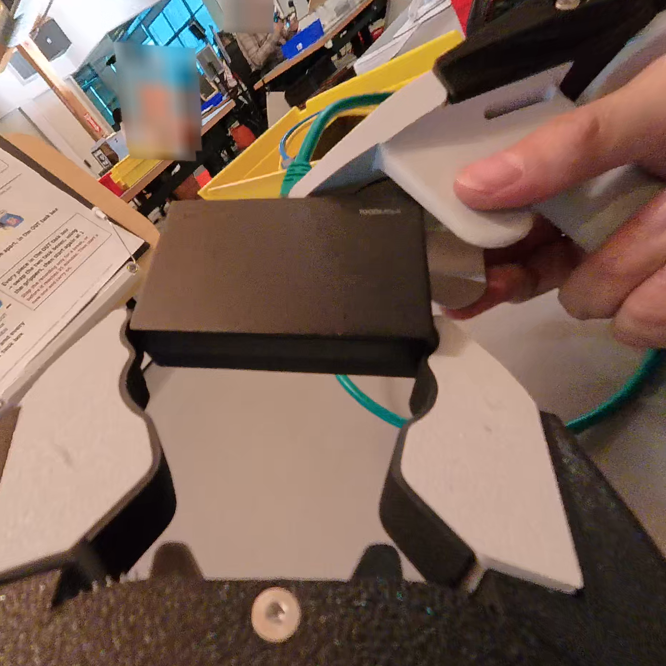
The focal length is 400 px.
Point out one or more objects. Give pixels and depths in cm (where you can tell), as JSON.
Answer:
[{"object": "yellow bin", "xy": [257, 172]}, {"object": "grey table", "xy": [624, 458], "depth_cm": 18.2}]

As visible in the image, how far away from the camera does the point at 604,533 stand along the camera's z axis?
6.8 centimetres

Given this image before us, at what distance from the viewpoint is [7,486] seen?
0.06 meters

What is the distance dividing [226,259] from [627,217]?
12.5cm

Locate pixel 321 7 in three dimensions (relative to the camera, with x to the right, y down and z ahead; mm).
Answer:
(-134, -2516, 3147)

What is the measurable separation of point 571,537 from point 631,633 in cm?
1.3

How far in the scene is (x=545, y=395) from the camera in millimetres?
217

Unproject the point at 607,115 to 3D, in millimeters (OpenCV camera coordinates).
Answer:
(69, -56, 116)

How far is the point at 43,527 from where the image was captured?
2.18 inches

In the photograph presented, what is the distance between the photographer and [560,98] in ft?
0.45

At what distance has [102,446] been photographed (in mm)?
70

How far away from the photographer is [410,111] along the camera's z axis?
124 mm

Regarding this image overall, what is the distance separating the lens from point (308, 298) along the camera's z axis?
0.11m

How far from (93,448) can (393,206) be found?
0.11 meters

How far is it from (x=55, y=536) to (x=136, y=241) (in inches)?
17.89
